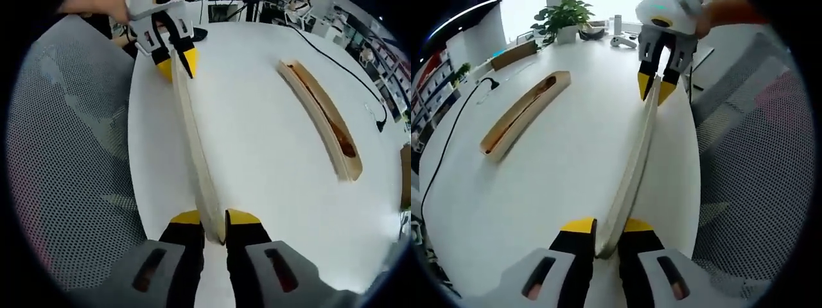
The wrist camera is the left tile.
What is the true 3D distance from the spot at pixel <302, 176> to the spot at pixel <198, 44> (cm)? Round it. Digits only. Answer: 33
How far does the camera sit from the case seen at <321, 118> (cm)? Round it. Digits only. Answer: 15
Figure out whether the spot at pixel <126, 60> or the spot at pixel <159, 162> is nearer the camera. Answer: spot at pixel <159, 162>
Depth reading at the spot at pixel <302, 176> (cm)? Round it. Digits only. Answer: 14
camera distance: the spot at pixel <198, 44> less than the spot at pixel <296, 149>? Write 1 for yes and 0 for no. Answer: 0
